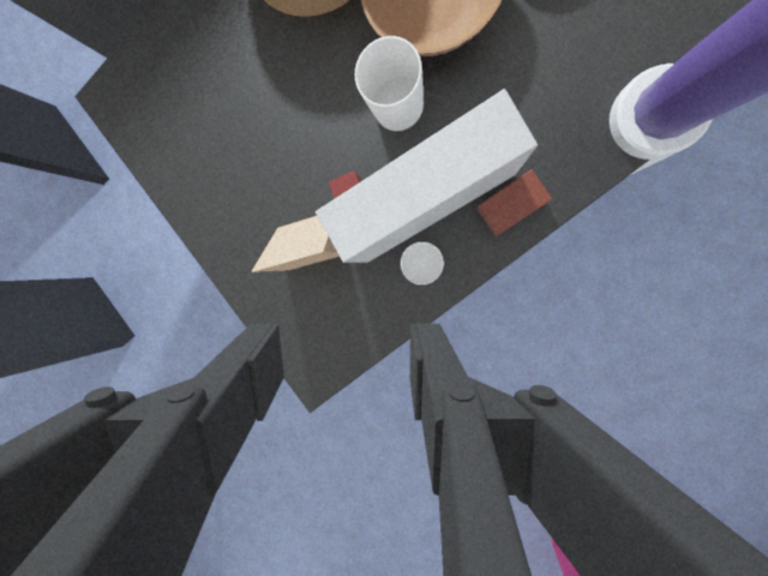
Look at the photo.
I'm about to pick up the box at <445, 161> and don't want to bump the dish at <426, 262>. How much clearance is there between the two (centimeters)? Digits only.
1.1
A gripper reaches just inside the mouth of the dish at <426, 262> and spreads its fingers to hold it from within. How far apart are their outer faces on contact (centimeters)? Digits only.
4.9
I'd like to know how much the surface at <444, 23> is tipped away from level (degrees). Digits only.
1
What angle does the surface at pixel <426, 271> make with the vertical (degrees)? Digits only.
90
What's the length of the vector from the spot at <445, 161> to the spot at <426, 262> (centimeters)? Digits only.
14.0
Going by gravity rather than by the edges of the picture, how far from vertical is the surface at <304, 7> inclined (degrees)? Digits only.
3
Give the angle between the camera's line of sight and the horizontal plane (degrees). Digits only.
79
